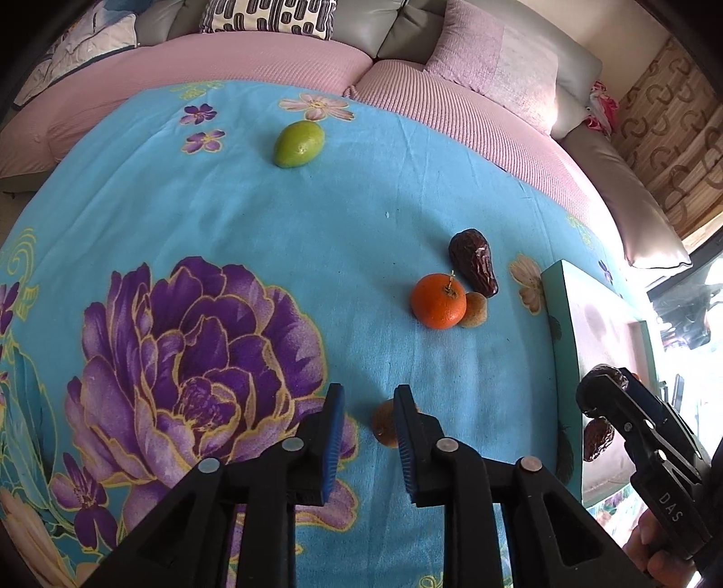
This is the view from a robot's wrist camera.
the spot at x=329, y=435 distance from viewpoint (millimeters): 81
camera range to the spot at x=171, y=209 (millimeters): 148
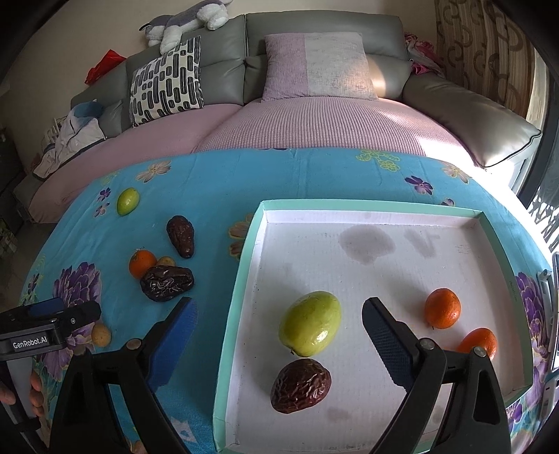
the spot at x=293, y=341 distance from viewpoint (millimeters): 128
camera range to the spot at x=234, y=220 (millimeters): 258
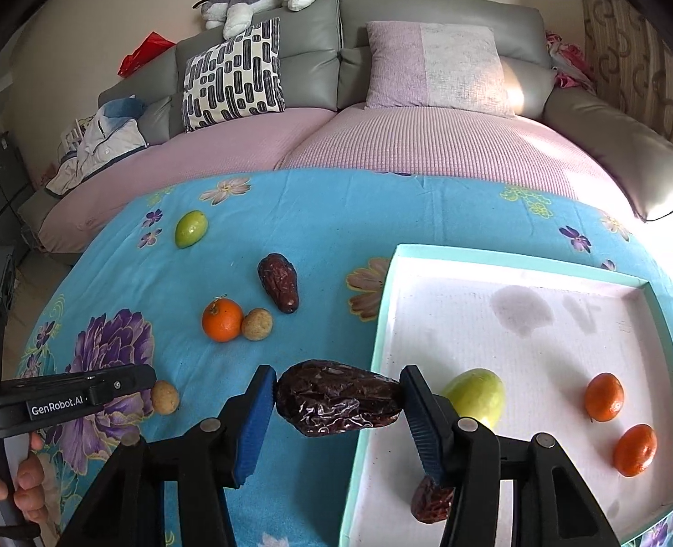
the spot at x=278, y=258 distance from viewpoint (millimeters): 236
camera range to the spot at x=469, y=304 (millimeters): 203
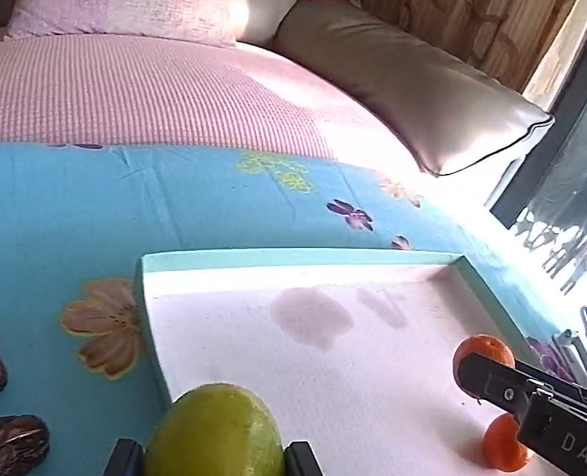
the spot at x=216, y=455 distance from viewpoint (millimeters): 91
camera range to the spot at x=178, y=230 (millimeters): 310
